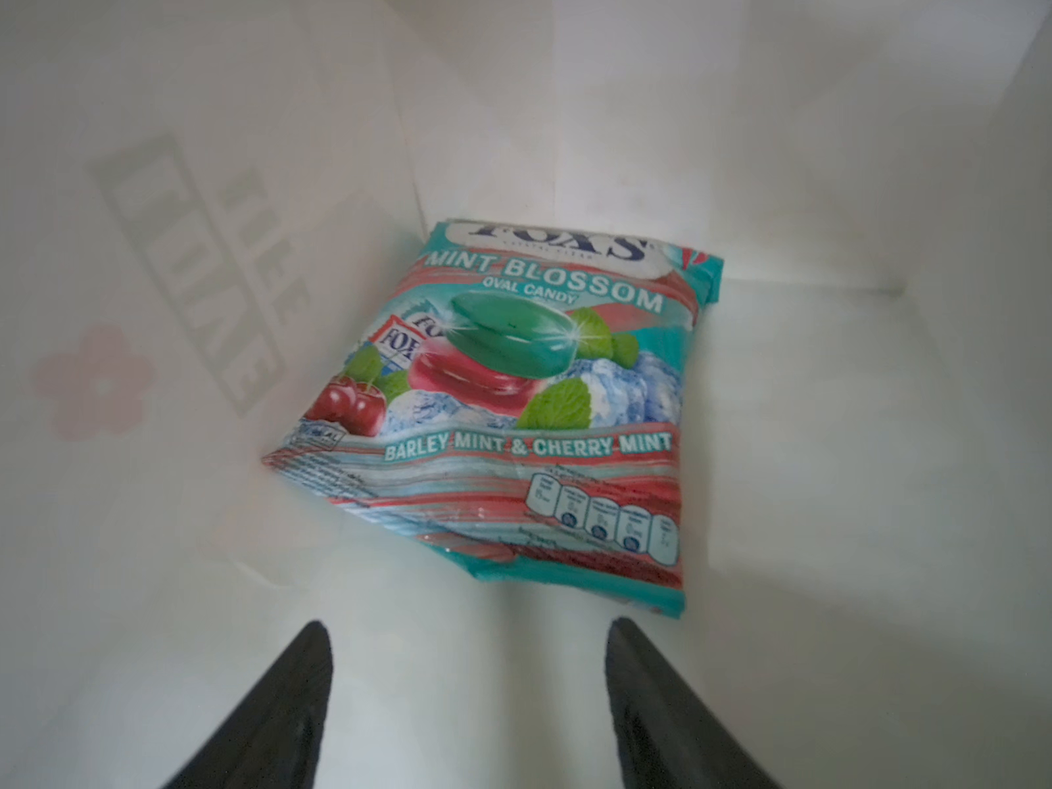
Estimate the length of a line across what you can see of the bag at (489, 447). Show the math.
True size ≈ 15.5 cm
Edges: (466, 569), (532, 227)
Apparent size = √((532 − 466)² + (569 − 227)²) = 348 px
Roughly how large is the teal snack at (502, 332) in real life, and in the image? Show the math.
True size ≈ 5.5 cm
Edges: (453, 320), (575, 350)
Apparent size = √((575 − 453)² + (350 − 320)²) = 126 px
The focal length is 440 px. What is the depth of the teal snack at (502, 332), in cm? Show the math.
Distance from the camera = focal length × true size / apparent size = 440 × 5.5 / 126 = 19.2 cm
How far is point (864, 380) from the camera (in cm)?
16.5
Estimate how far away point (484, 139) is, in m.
0.20
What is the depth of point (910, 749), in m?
0.14
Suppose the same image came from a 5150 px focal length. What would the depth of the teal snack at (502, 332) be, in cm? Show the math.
Distance from the camera = focal length × true size / apparent size = 5150 × 5.5 / 126 = 224.8 cm
